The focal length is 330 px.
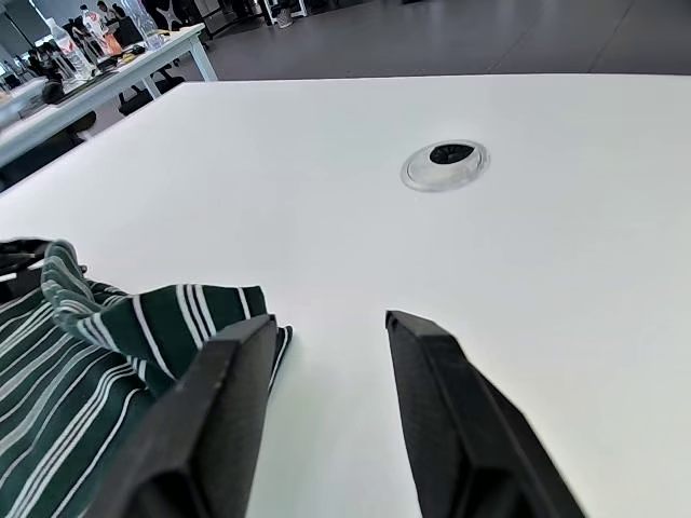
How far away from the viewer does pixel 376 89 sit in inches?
16.05

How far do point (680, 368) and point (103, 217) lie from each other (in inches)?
21.47

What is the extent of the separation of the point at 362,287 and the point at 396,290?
0.078 ft

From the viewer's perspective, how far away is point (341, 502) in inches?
5.65

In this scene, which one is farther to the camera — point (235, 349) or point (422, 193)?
point (422, 193)

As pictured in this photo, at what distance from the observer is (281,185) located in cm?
33.8

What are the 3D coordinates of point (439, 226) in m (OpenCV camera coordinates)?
(0.069, -0.040, 0.234)

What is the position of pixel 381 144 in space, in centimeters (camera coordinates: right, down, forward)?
(3.8, -13.6, 32.4)

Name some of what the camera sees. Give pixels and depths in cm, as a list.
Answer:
- shirt [96, 367]: 21.2 cm

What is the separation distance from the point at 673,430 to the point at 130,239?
442mm

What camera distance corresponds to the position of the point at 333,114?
0.398 m

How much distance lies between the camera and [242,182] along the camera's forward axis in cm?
36.4

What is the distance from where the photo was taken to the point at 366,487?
144 millimetres

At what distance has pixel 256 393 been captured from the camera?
0.266ft

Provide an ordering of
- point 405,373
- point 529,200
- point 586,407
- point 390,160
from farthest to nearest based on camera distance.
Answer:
point 390,160 → point 529,200 → point 586,407 → point 405,373

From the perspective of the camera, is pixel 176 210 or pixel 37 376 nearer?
pixel 37 376

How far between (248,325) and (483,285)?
5.98 inches

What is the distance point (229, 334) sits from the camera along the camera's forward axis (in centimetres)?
8.3
